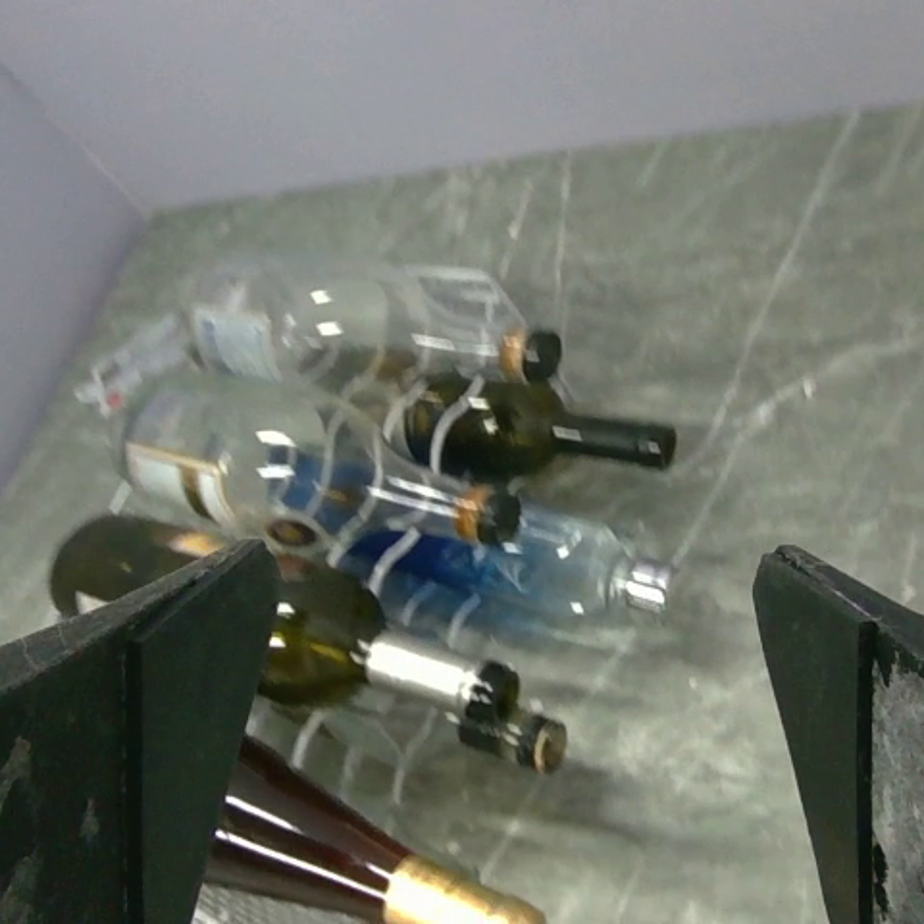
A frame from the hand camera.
Question: From the camera's view, to reach the wine bottle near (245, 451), which way must the gold foil cap near (437, 884) travel horizontally?
[A] right [B] left
Answer: [B] left

Question: In the frame, which way do you look from the gold foil cap near (437, 884) to find the wine bottle: down or up?
[A] down [B] up
Answer: [B] up

